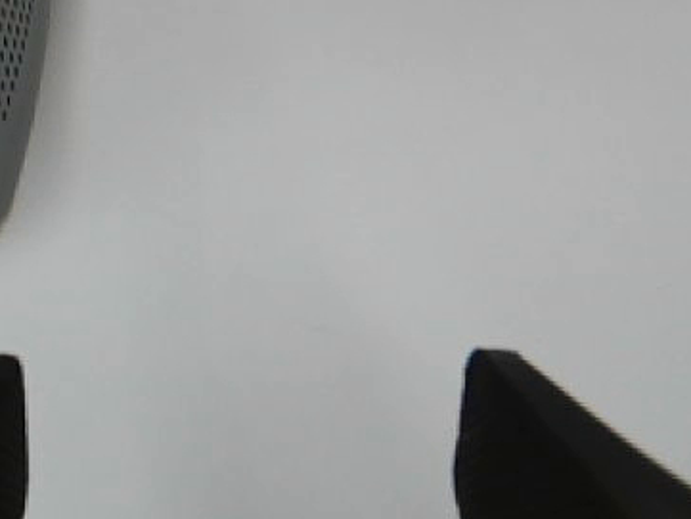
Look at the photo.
(1) Compare the spot at column 374, row 45 with the spot at column 661, row 240: which one is closer to the camera?
Solution: spot at column 661, row 240
(2) Is it more than 90 cm from the camera to the spot at column 284, row 54? (yes/no)
Solution: No
(3) Estimate depth: the spot at column 20, row 87. (Unit: centimeters)
Solution: 47.2
(4) does the camera sit more than 24 cm from the spot at column 207, row 66
(yes/no)
Solution: Yes
(5) Straight-line distance, the spot at column 207, row 66 to the spot at column 20, row 87? (Unit: centimeters)
Solution: 10.5
(6) What's the camera's distance to the spot at column 230, row 35? (Unit: centimeters)
Solution: 53.2
(7) distance the spot at column 667, row 90 and the spot at column 284, row 54
(Unit: centimeters)
Solution: 19.9
